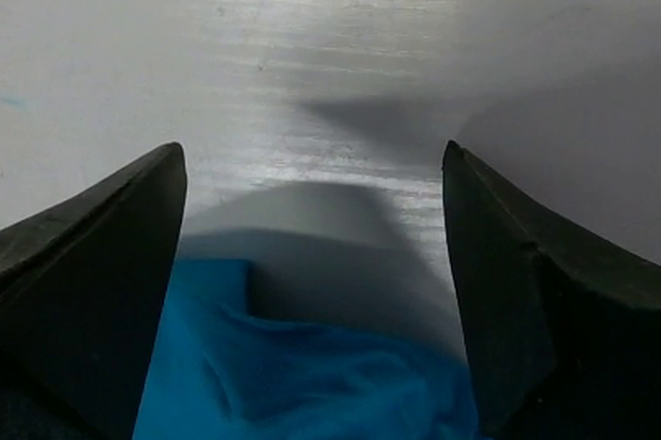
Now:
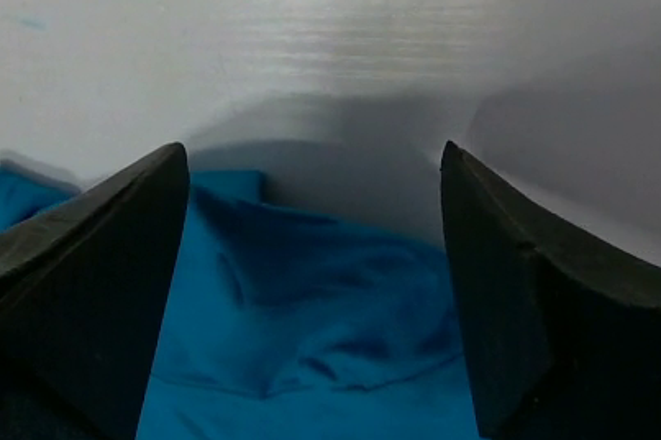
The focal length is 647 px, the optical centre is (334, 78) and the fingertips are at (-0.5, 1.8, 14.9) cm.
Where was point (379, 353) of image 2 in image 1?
out of view
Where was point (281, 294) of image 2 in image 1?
[268, 405]
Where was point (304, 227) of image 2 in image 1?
[291, 338]
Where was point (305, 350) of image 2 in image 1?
out of view
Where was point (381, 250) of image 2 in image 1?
[370, 357]
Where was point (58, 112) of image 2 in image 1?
[40, 191]
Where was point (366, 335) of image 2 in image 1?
[356, 436]
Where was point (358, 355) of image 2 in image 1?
out of view
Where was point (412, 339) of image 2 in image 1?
out of view
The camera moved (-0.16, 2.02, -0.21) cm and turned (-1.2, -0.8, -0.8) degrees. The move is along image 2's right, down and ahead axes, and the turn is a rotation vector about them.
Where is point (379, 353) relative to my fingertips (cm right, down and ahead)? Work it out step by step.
Same point in image 1: out of view, so can't triangulate
Depth ≈ 15.9 cm
Right of the camera = (x - centre x) × depth / focal length = (379 - 334) × 15.9 / 647 = 1.1 cm
Down from the camera = (y - centre y) × depth / focal length = (353 - 78) × 15.9 / 647 = 6.8 cm
From the fingertips = (right, down, depth) - fingertips = (1.1, 6.8, 15.9) - (-0.5, 1.8, 14.9) = (1.6, 5.0, 1.0) cm
Is that point where the fingertips would close? no
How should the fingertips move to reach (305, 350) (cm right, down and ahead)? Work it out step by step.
Same point in image 1: out of view, so can't triangulate
Depth ≈ 16.9 cm
Right of the camera = (x - centre x) × depth / focal length = (305 - 334) × 16.9 / 647 = -0.8 cm
Down from the camera = (y - centre y) × depth / focal length = (350 - 78) × 16.9 / 647 = 7.1 cm
From the fingertips = (right, down, depth) - fingertips = (-0.8, 7.1, 16.9) - (-0.5, 1.8, 14.9) = (-0.3, 5.3, 2.0) cm
Is that point where the fingertips would close? no
